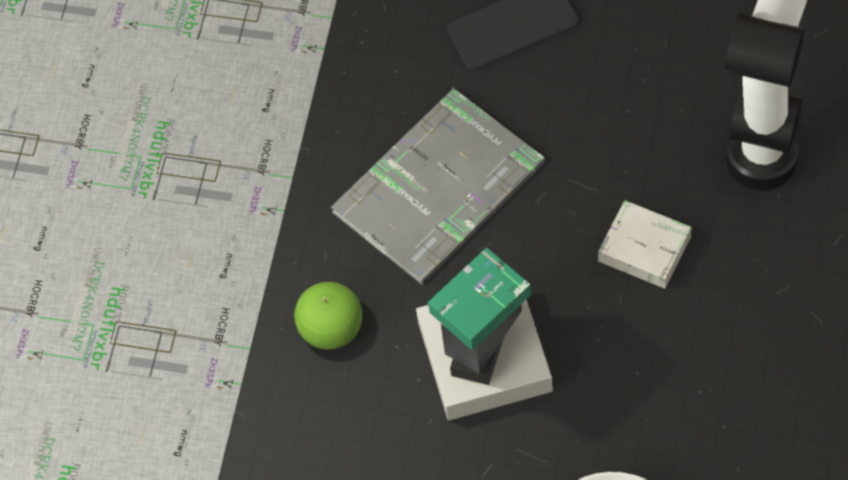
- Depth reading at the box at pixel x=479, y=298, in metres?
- The depth is 2.65 meters.
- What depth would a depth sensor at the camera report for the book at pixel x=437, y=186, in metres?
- Roughly 2.90 meters.
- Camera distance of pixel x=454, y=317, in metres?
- The depth is 2.64 meters.
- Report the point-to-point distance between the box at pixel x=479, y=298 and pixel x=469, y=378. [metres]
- Somewhere around 0.13 meters.
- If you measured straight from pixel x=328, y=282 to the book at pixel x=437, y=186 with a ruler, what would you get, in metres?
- I get 0.19 meters.
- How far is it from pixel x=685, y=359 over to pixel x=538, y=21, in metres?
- Estimated: 0.47 meters.
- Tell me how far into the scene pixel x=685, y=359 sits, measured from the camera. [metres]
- That's 2.79 meters.
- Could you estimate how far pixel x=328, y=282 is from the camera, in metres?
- Roughly 2.80 meters.
